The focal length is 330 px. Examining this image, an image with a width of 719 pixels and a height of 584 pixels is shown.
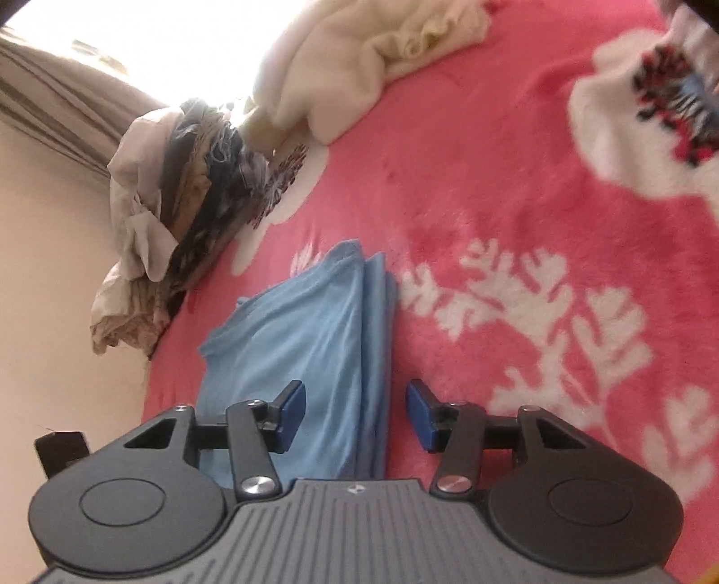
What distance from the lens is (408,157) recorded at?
9.23 inches

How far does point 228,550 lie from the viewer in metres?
0.04

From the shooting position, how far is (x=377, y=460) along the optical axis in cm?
14.6

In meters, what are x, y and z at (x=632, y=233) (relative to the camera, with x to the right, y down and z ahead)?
(0.113, -0.032, 0.103)

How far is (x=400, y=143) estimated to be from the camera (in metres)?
0.25

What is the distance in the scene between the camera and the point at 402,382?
0.529 feet

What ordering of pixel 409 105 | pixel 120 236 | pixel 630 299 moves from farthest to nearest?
pixel 120 236
pixel 409 105
pixel 630 299

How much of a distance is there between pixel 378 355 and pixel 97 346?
0.70m

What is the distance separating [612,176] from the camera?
0.12 meters

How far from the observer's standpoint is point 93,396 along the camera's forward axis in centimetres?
102.9

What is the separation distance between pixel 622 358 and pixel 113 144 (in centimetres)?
199.4

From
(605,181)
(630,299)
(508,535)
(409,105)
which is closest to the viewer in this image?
(508,535)

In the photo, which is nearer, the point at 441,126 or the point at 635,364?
the point at 635,364

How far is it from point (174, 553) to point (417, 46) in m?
0.40

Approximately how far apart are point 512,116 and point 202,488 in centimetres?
23.8

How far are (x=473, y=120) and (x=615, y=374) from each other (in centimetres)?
18.9

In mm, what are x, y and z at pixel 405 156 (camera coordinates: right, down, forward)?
(33, -118, 237)

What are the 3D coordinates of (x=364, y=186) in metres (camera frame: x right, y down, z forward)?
(0.003, -0.100, 0.260)

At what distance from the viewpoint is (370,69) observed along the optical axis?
308 mm

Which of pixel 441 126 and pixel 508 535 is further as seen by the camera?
pixel 441 126

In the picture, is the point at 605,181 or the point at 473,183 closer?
the point at 605,181

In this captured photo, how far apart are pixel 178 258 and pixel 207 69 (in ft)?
6.58

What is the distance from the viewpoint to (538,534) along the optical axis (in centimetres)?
3.9
